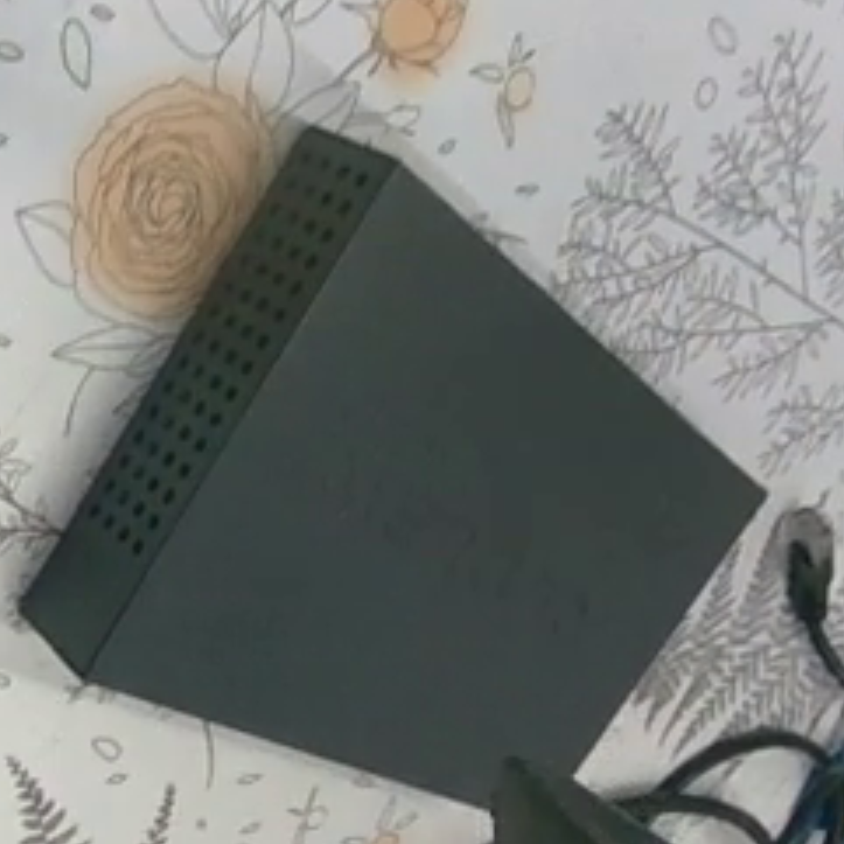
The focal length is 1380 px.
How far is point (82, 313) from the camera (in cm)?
22.6
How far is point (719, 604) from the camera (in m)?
0.391
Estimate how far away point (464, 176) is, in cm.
25.8
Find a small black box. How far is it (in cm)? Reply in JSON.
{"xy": [397, 534], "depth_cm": 25.7}
